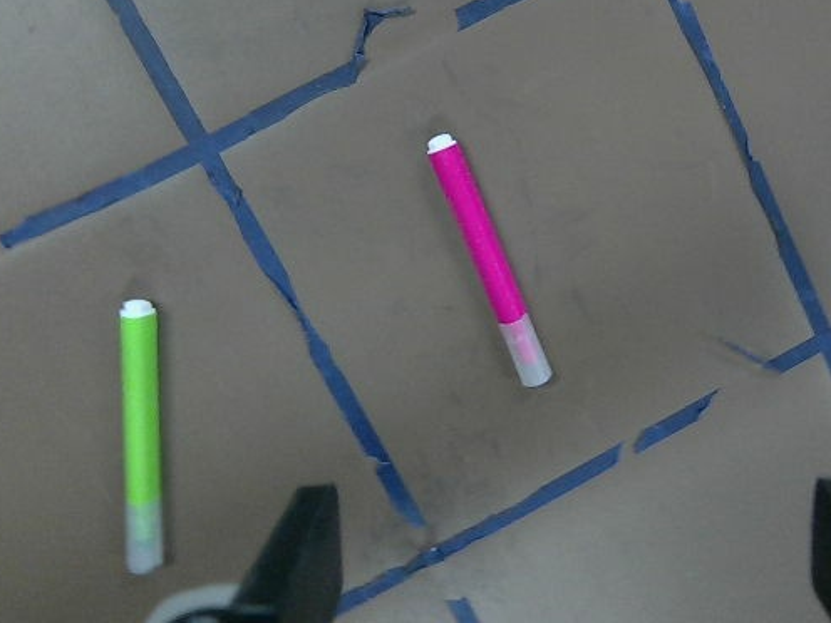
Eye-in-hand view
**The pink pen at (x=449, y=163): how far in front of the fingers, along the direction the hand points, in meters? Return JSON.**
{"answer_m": 0.220}

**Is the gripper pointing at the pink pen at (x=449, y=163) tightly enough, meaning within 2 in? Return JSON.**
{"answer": false}

